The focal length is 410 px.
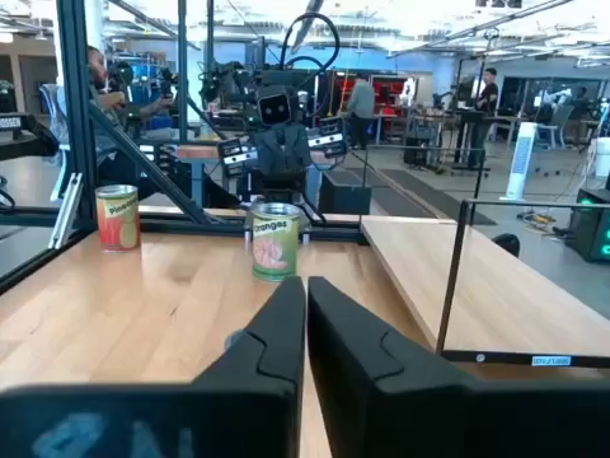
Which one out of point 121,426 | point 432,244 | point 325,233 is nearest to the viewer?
point 121,426

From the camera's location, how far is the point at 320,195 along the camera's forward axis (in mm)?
2821

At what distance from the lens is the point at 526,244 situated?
12.006 ft

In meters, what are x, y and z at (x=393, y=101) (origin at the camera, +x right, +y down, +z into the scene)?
(1.031, -1.510, 4.946)

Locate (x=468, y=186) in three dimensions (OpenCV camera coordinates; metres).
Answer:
(1.894, -0.499, 4.966)

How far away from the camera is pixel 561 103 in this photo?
15.704ft

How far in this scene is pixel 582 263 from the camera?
327.8 cm

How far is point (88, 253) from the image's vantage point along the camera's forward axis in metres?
0.65

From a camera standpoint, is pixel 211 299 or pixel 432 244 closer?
pixel 211 299

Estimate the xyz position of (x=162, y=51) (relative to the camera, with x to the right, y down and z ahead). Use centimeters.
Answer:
(-149.9, -185.8, 417.0)

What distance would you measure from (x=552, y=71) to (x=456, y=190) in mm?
1799

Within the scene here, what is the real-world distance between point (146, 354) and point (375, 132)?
492.8 cm

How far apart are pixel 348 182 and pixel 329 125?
7.283 feet

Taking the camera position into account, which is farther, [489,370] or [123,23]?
[123,23]

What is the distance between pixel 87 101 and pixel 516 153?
15.986ft

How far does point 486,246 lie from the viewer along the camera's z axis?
0.66 metres

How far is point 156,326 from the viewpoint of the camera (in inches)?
17.99

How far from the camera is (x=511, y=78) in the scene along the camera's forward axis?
4.98 meters

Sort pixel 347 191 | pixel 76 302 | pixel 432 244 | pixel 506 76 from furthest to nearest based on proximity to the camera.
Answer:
pixel 506 76 > pixel 347 191 > pixel 432 244 > pixel 76 302

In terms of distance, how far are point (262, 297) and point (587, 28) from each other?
229.32 inches

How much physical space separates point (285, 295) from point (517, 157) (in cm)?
524.7

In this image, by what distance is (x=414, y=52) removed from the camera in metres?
4.90

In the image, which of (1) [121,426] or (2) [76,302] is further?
(2) [76,302]
